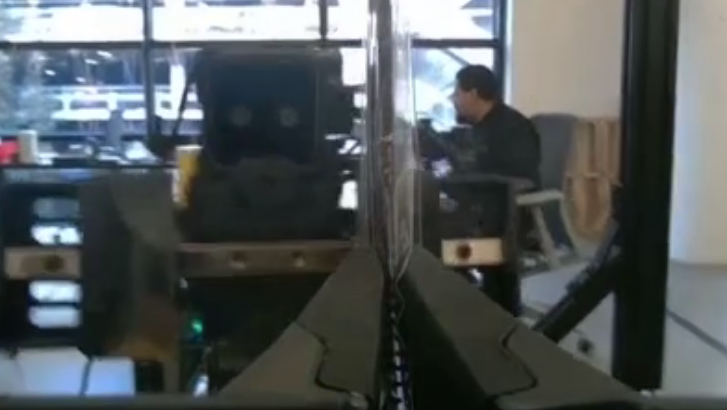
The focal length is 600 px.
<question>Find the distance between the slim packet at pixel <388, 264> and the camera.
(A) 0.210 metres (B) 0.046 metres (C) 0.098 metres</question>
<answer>(C)</answer>
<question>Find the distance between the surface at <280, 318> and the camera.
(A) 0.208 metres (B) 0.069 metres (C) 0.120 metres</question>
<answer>(A)</answer>
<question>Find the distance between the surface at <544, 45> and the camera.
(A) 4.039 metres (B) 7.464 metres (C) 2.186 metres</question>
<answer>(A)</answer>
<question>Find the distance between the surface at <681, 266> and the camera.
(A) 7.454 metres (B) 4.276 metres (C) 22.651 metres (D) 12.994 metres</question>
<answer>(B)</answer>
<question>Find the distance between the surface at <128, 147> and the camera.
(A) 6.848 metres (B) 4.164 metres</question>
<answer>(B)</answer>
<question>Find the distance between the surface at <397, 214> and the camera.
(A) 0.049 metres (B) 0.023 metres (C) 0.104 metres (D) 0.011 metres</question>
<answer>(C)</answer>
